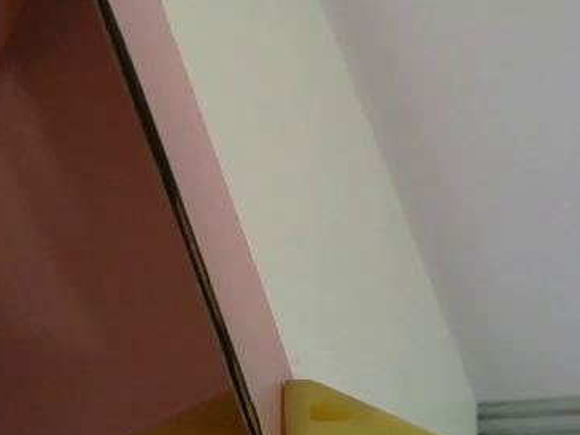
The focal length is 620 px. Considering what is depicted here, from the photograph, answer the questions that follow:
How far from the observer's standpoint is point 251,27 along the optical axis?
353 mm

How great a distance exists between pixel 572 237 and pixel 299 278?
0.35 m

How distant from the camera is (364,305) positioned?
0.43 metres

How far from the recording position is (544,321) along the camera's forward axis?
2.120 feet

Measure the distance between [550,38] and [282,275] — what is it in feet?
1.02

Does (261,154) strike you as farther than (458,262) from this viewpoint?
No

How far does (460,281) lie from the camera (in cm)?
64.2

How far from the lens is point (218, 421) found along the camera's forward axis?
0.08 m

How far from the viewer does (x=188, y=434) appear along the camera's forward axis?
0.08m

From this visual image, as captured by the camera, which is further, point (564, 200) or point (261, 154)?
point (564, 200)

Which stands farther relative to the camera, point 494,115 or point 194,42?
point 494,115

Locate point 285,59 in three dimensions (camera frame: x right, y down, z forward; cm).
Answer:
(-0.3, -10.0, 38.9)

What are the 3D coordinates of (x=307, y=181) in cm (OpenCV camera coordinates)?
(1.0, -2.2, 38.3)

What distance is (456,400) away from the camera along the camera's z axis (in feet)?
2.04

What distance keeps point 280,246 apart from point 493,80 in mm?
283

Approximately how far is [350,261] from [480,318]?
11.68 inches

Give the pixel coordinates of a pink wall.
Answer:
[21, 205]

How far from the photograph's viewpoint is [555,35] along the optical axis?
0.48 m
